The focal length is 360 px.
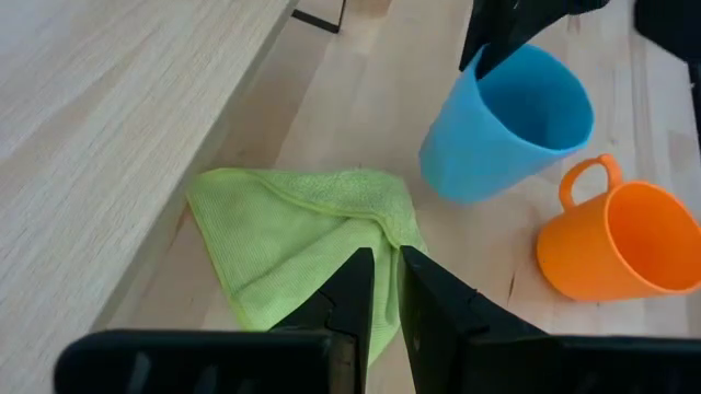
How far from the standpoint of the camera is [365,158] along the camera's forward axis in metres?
0.337

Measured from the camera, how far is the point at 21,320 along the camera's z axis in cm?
12.0

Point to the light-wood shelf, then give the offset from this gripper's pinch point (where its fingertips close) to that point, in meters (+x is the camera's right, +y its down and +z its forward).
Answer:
(110,109), offset (-0.117, -0.059, 0.044)

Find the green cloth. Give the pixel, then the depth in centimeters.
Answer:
[307, 241], 27.7 centimeters

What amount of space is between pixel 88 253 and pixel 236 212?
154 millimetres

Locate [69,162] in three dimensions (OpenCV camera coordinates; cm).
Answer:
(-11.5, -1.5, 14.2)

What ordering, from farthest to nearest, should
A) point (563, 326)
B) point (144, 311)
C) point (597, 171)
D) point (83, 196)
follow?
point (597, 171) > point (563, 326) > point (144, 311) > point (83, 196)

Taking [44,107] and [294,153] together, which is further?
[294,153]

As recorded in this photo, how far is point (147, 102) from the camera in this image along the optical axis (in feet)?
0.518

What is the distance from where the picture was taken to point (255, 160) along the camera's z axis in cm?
31.5

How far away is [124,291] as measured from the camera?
5.24 inches

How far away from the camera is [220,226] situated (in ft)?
0.912

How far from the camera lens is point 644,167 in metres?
0.407

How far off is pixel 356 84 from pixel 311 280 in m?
0.213

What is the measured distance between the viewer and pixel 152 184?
0.145m

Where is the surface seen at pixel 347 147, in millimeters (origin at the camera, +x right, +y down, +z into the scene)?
(-6, -51, 338)

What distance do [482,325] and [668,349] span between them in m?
0.028

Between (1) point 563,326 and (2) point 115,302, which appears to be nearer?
(2) point 115,302

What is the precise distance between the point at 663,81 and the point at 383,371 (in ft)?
1.741

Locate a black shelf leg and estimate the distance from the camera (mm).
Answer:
(325, 24), 389 mm
